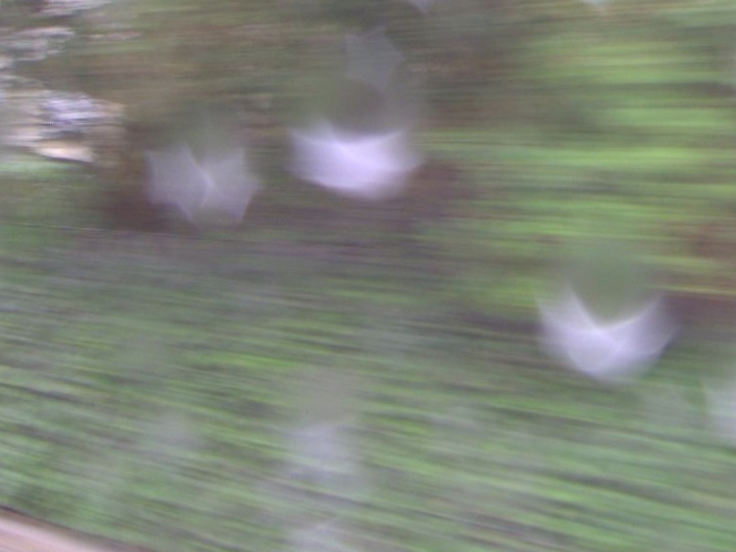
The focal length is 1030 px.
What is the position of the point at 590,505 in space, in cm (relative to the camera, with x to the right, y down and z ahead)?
(91, 90, 410)

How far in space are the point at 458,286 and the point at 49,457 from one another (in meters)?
2.57

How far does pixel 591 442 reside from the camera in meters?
4.24

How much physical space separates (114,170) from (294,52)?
9.39 ft

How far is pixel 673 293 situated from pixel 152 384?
9.74 feet

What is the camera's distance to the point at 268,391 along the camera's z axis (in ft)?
17.1

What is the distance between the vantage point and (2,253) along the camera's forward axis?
19.0 feet

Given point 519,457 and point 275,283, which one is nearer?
point 519,457

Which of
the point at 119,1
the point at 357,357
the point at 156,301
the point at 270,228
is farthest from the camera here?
the point at 270,228

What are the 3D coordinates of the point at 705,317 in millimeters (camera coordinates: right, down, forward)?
(1458, 171, 4312)

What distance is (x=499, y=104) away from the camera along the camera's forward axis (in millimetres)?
4409

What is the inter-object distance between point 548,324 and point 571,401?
0.38 m

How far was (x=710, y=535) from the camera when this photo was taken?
12.5 feet

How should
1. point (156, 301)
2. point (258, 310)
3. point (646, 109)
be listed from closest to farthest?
point (646, 109) < point (258, 310) < point (156, 301)

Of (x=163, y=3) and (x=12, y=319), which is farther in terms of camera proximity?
(x=12, y=319)

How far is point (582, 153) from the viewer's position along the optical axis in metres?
4.37

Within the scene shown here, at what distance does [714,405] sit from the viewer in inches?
157

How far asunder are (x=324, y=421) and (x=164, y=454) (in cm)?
102

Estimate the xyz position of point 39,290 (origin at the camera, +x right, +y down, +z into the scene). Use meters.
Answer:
(-2.00, 0.10, 6.68)

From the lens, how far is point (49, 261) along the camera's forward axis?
259 inches

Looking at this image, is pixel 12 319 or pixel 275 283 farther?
pixel 12 319

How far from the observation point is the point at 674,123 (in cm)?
388

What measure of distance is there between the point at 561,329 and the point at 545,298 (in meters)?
0.26
